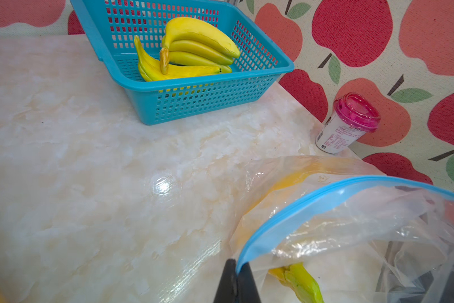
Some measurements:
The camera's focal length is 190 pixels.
> how far till the fingertips are even with the yellow banana at pixel <181, 58>
Give it in meters. No need to be exact. Reply in plain English.
Along the gripper's pointing direction, the yellow banana at pixel <181, 58> lies ahead of the fingertips by 0.39 metres.
> Where is the yellow banana at pixel <181, 58> left-right relative to the gripper fingers, and how far? Give it in meters. No need to be exact. Reply in plain English.
The TCP must translate sideways to align with the yellow banana at pixel <181, 58>, by 0.12 metres left.
